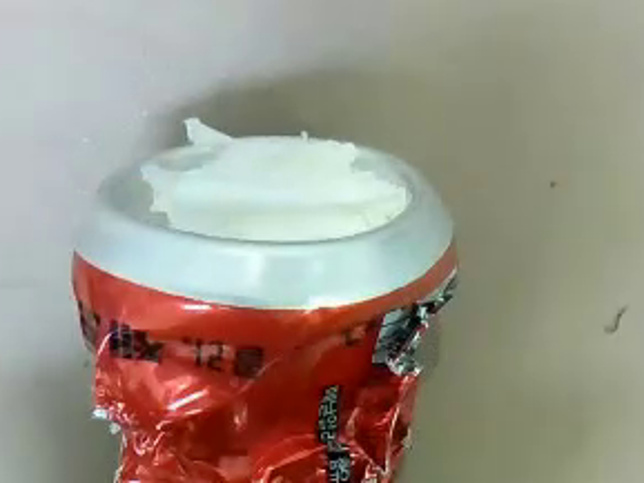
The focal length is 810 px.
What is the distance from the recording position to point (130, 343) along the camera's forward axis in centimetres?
9.9

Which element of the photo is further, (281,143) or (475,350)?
(475,350)

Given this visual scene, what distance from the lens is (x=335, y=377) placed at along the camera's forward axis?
0.109 meters

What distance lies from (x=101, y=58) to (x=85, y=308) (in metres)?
0.051

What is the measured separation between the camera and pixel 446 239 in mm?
110

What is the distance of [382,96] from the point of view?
0.451 ft

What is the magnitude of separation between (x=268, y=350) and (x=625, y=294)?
0.276ft

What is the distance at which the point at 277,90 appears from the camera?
0.447ft

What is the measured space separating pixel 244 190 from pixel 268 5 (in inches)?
1.72

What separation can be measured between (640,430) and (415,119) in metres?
0.084

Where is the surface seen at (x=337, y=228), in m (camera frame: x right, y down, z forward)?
(0.002, -0.002, 0.102)

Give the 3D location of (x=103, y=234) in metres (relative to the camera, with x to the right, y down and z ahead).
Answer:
(-0.028, -0.001, 0.101)

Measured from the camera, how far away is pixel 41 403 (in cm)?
15.5

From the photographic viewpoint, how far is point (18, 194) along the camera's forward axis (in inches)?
5.53

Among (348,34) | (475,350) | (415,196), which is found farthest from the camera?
(475,350)

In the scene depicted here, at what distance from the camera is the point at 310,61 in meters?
0.135

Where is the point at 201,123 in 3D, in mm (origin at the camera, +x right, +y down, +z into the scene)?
(-20, -20, 137)

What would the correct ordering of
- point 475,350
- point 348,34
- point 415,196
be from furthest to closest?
1. point 475,350
2. point 348,34
3. point 415,196

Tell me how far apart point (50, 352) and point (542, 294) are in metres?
0.096

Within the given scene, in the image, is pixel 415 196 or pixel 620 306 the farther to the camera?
pixel 620 306

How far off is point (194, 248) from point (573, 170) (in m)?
0.077

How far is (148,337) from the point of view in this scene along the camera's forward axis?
0.098 metres

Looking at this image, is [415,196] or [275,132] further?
[275,132]
